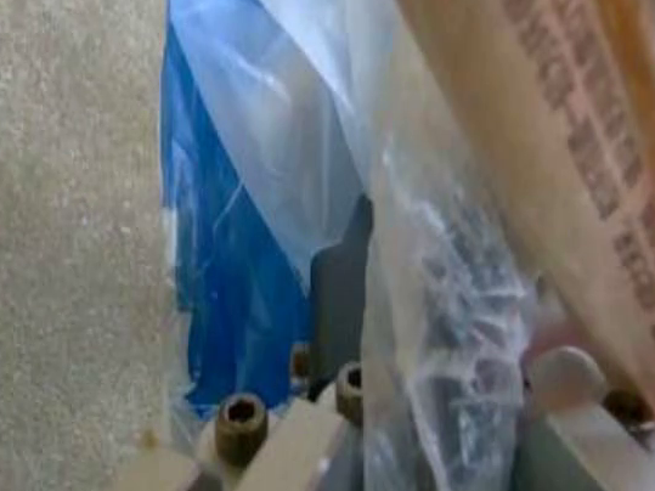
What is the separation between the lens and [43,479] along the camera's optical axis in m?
0.390

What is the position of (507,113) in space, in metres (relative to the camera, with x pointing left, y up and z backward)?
(-0.023, 0.013, -0.076)

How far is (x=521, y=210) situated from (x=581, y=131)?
0.037ft

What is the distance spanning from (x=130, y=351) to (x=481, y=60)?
0.420 metres

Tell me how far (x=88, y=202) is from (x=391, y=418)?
41.5 cm

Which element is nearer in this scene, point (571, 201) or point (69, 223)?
point (571, 201)

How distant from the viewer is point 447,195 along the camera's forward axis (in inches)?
3.44

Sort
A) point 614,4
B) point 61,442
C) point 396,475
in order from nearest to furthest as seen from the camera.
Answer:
point 614,4
point 396,475
point 61,442

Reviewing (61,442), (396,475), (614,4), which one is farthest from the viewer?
(61,442)

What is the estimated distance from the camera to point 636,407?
9.9cm

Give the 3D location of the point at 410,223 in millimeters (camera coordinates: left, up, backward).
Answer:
(-12, 3, -89)

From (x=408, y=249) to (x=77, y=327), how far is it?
397mm

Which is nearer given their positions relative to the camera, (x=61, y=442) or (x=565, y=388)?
(x=565, y=388)

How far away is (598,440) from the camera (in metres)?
0.086

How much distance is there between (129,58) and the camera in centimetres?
49.5

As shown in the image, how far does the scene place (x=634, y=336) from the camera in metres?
0.092

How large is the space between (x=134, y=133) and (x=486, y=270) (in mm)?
443

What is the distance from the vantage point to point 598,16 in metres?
0.070

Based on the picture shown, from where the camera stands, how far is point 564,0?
2.71 inches

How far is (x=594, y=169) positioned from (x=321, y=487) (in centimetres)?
5.0

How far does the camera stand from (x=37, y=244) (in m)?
0.430

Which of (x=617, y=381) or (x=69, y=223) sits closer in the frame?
(x=617, y=381)

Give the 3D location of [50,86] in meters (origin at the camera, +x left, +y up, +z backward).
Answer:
(0.214, 0.092, -0.458)
